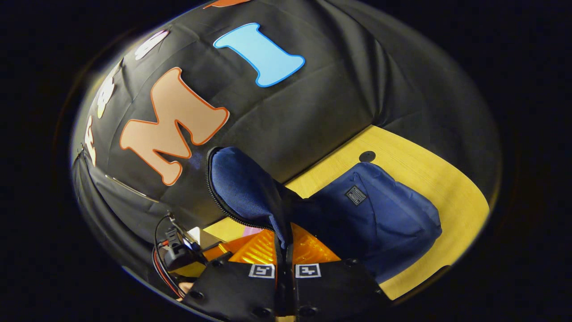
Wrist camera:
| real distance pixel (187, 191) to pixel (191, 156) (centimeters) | 18 |
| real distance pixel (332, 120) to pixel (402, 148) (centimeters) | 23 |
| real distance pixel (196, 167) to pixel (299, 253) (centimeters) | 42 |
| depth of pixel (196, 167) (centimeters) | 38 |
